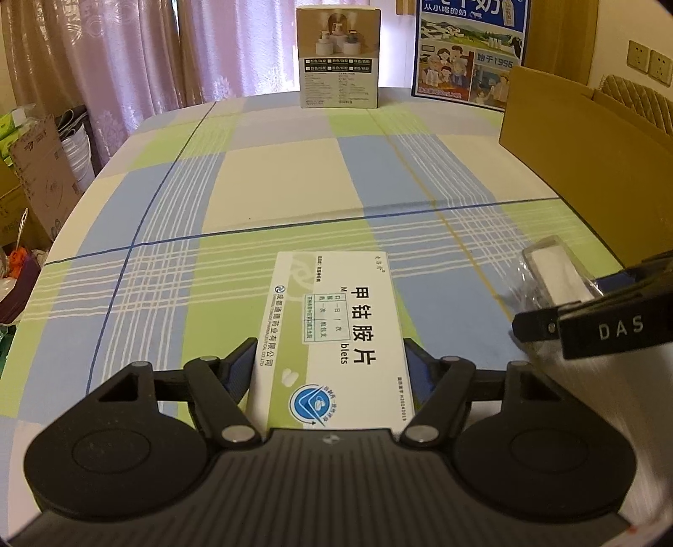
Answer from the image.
Is pixel (x=106, y=61) more distant from the camera than 1600mm? Write 1 for yes and 0 for no.

0

Is pixel (x=323, y=206) more distant from the camera than 600mm? Write 1 for yes and 0 for no.

0

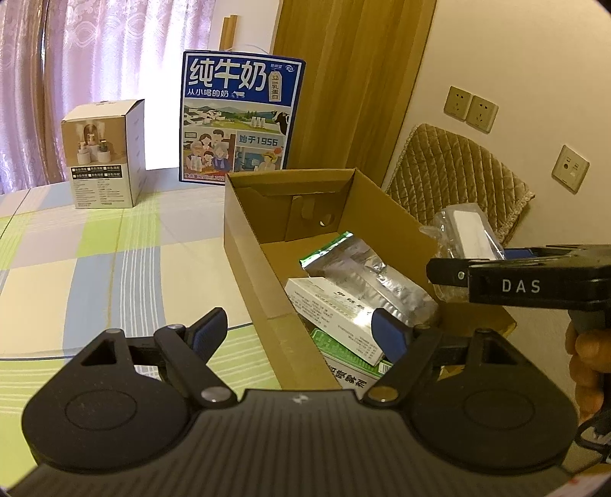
Is pixel (x=204, y=187) more distant from the camera than 200mm? Write 1 for yes and 0 for no.

1

Is pixel (x=292, y=68) more distant from the camera than 680mm? Write 1 for yes and 0 for no.

0

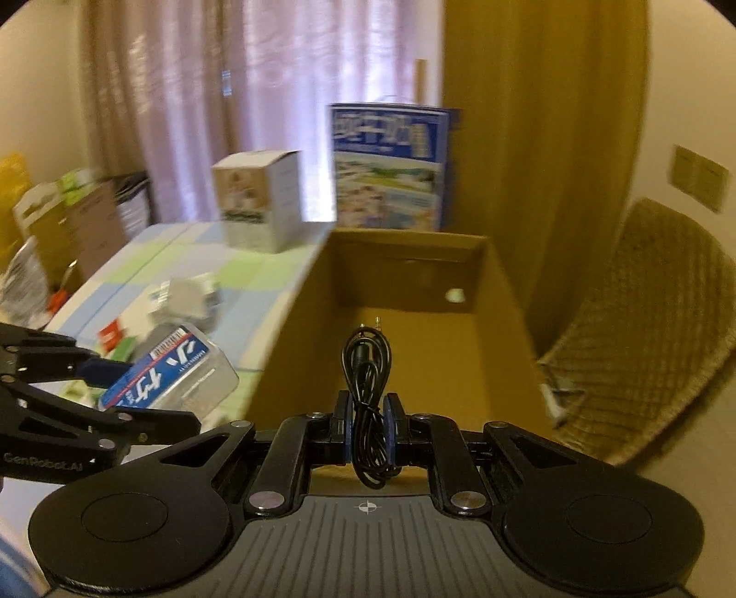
Is pixel (x=533, y=282) more distant from the camera than 1700mm? Write 1 for yes and 0 for no.

0

Is pixel (x=284, y=145) more distant from the camera than 500mm? Write 1 for yes and 0 for no.

1

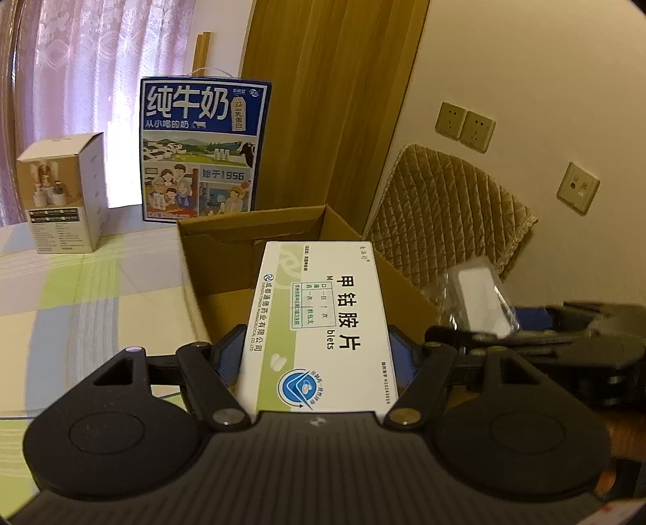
Is pixel (x=412, y=85) more distant from the camera than 400mm? Write 1 for yes and 0 for no.

1

Is pixel (x=473, y=141) more distant from the camera than 350mm? Write 1 for yes and 0 for no.

1

